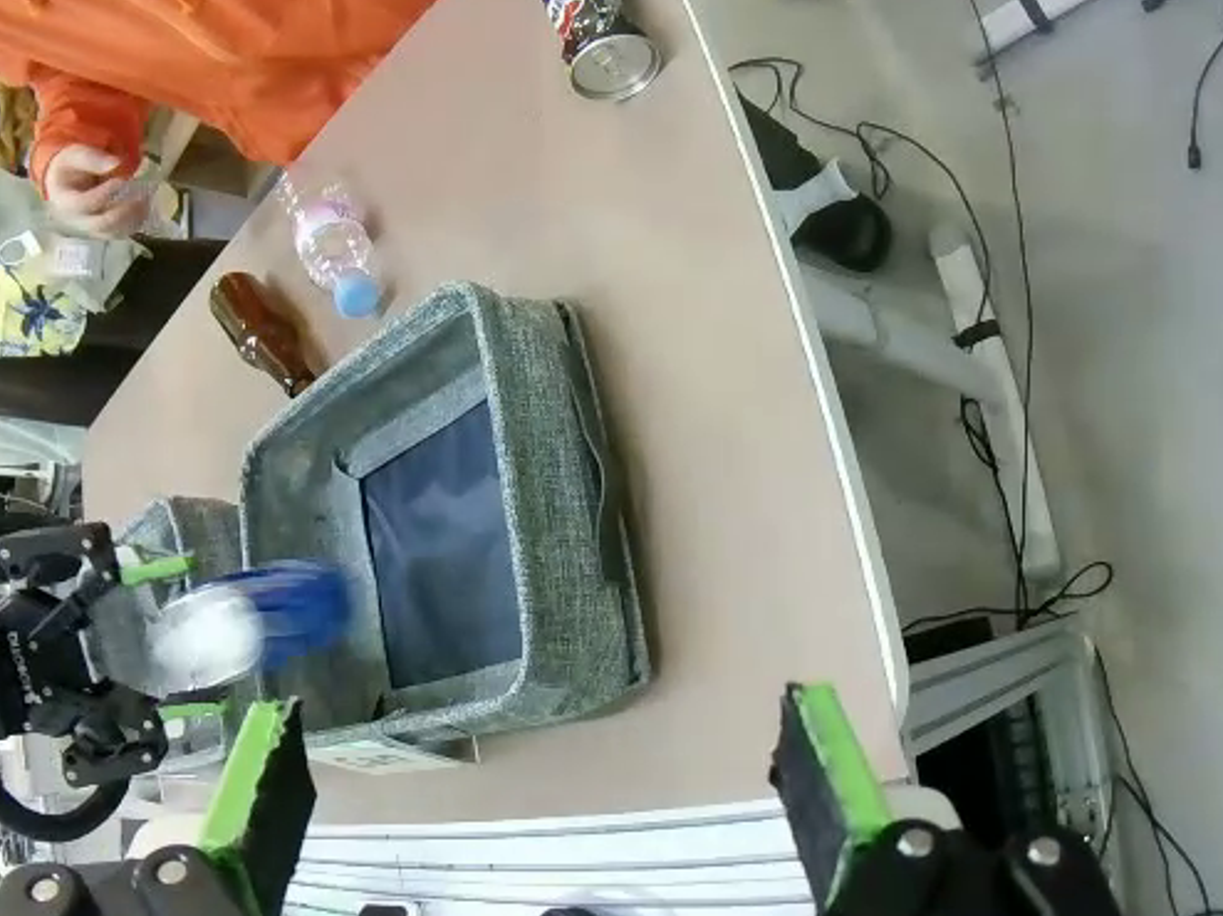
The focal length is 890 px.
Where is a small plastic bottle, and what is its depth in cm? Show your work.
Pixel: (330, 229)
Edge pixels: (297, 254), (365, 231)
Size in pixels = sqrt((365 - 297)^2 + (254 - 231)^2) = 72 px
Physical size ≈ 5.6 cm
Distance = focal length * physical size / size in pixels = 890 * 5.6 / 72 = 69.2 cm
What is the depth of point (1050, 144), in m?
1.040
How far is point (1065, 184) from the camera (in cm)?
102.4
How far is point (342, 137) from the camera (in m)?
0.731
